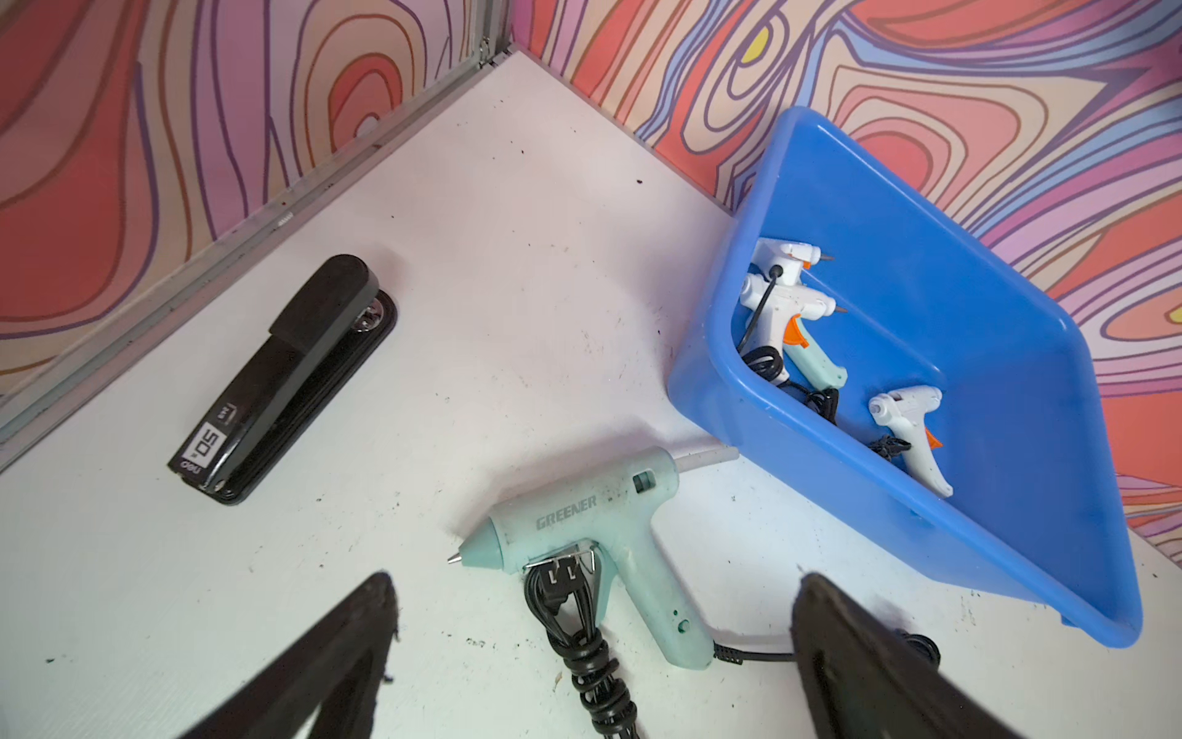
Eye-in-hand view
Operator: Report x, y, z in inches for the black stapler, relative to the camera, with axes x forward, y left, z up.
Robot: 9.9, 6.1, 1.0
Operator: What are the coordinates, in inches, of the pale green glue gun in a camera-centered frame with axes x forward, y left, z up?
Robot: 11.2, 0.0, -3.8
